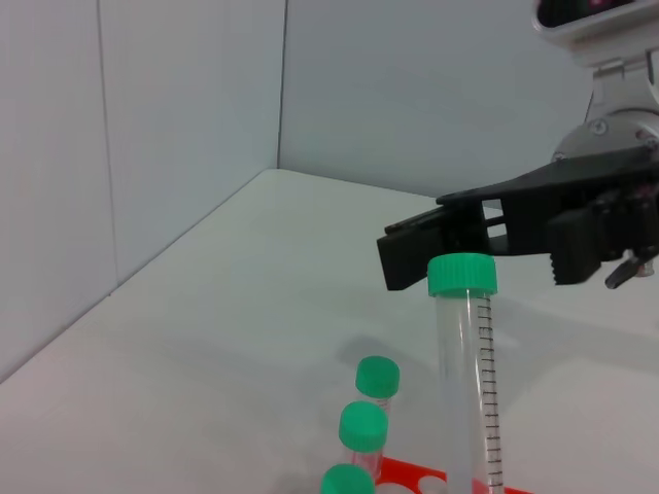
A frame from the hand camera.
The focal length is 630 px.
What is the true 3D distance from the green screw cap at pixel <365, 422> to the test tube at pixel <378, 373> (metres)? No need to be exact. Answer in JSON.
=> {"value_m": 0.04}
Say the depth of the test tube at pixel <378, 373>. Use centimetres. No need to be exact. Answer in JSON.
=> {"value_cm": 30}
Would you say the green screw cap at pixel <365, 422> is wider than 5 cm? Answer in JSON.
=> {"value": false}
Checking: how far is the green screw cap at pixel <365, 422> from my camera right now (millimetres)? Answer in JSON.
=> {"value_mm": 268}
